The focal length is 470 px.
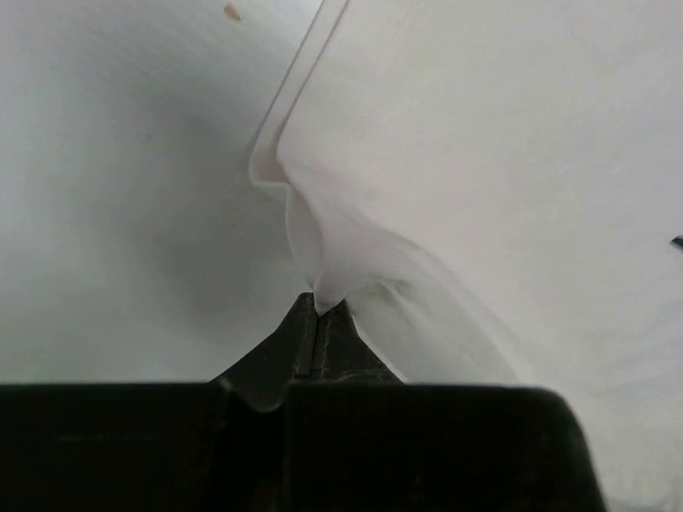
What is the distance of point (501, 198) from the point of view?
0.20 meters

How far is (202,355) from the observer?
0.22m

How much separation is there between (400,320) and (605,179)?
106mm

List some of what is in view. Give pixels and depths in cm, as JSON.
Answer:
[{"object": "pinched white cloth", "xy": [327, 277], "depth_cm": 19.9}]

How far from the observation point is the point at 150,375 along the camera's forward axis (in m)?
0.23

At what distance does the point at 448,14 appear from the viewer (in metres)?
0.16

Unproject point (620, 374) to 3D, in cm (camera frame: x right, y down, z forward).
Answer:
(15.3, 6.5, 25.3)

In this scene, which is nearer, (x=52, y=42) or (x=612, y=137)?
(x=52, y=42)

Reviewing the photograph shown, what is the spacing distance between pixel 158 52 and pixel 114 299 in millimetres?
107

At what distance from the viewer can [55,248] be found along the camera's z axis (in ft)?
0.63

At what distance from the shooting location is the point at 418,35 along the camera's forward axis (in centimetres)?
16.4

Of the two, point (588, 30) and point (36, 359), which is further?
point (36, 359)

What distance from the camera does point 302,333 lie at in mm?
107

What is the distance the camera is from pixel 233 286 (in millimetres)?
207

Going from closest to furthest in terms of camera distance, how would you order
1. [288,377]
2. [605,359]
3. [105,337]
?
[288,377], [105,337], [605,359]

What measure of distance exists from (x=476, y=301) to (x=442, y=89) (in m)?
0.10

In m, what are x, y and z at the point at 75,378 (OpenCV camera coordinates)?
(-0.129, 0.059, 0.224)

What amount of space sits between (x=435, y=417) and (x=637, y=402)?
11.51 inches
